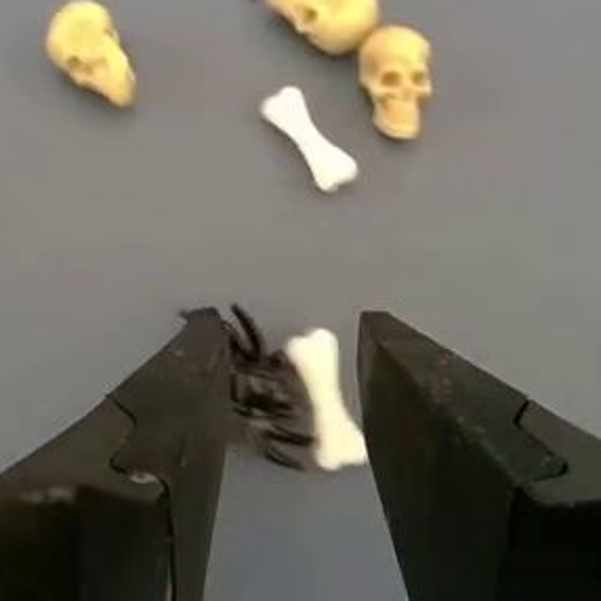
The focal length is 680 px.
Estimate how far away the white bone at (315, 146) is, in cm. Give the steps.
True span ≈ 2.5 cm
Opposite edges: (275, 94), (344, 184)
Apparent span = √((344 − 275)² + (184 − 94)²) = 113 px
Depth = focal length × true span / apparent span = 680 × 2.5 / 113 = 15.0 cm
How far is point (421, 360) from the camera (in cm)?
8.5
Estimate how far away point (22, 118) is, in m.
0.150
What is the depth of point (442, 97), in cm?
15.6
